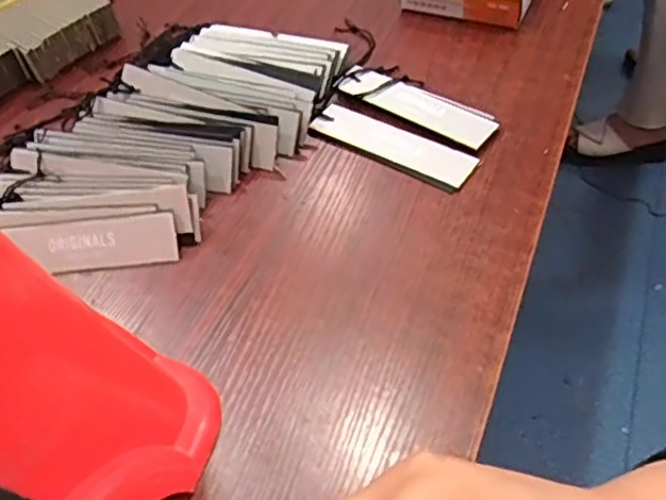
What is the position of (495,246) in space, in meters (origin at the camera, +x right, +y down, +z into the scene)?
(0.102, -0.002, 0.414)

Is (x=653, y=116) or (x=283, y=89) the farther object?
(x=653, y=116)

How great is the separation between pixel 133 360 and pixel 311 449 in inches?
3.98

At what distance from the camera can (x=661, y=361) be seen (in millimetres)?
1162

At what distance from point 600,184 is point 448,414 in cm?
125.7

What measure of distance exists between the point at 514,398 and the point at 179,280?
843 millimetres

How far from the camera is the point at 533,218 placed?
427 millimetres

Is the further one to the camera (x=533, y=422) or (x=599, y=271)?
(x=599, y=271)

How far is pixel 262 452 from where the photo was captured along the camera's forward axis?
0.342 meters

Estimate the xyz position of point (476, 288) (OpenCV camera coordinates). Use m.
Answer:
(0.086, 0.023, 0.393)

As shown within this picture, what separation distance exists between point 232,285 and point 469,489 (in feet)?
0.835

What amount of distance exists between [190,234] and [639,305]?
1.060 m

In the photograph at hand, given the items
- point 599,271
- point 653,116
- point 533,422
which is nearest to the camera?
point 533,422

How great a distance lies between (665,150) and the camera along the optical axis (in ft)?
4.850

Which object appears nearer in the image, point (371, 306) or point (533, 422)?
point (371, 306)

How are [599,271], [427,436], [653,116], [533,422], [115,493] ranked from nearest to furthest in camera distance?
[115,493] → [427,436] → [533,422] → [599,271] → [653,116]

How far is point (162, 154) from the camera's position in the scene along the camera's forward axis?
1.505ft

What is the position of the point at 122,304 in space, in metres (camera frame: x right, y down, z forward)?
(-0.135, 0.035, 0.423)

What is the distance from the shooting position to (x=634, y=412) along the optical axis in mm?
1101

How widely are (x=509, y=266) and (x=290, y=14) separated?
348 millimetres

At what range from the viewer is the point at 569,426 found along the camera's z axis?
1093mm

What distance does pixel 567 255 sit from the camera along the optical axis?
1.295 m

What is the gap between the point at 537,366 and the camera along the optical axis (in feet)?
3.765
